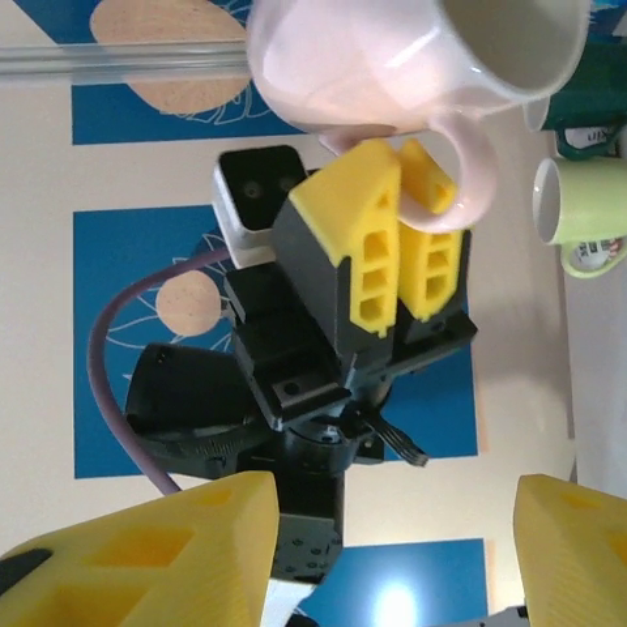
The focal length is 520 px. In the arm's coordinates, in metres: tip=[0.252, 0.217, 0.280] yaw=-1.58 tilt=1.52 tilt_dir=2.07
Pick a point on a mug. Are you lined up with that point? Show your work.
Mug: pixel (605, 199)
Spot straight below the gripper: right of the image
Gap right in the image ≈ -0.309 m
Gap up in the image ≈ -0.227 m
Image right, in the arm's axes = (cos(yaw), sin(yaw)) = (cos(-1.58), sin(-1.58)) = (-0.009, -1.000)
Image up, in the arm's axes = (-sin(yaw), cos(yaw)) = (1.000, -0.009)
Move = gap right × image right + gap up × image up = -0.309 × (-0.009, -1.000) + (-0.227) × (1.000, -0.009) = (-0.224, 0.311) m
Target = tip + move = (0.252, 0.217) + (-0.224, 0.311) = (0.028, 0.528) m
Distance to move = √((-0.224)² + 0.311²) = 0.383 m
Lined up (within 0.02 m)? 0.383 ≥ 0.02, so no
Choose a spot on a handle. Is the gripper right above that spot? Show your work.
Handle: pixel (567, 248)
Spot straight below the gripper: right of the image
Gap right in the image ≈ -0.292 m
Gap up in the image ≈ -0.274 m
Image right, in the arm's axes = (cos(yaw), sin(yaw)) = (cos(-1.58), sin(-1.58)) = (-0.009, -1.000)
Image up, in the arm's axes = (-sin(yaw), cos(yaw)) = (1.000, -0.009)
Move = gap right × image right + gap up × image up = -0.292 × (-0.009, -1.000) + (-0.274) × (1.000, -0.009) = (-0.271, 0.294) m
Target = tip + move = (0.252, 0.217) + (-0.271, 0.294) = (-0.019, 0.511) m
Distance to move = √((-0.271)² + 0.294²) = 0.400 m
Lined up (within 0.02 m)? 0.400 ≥ 0.02, so no
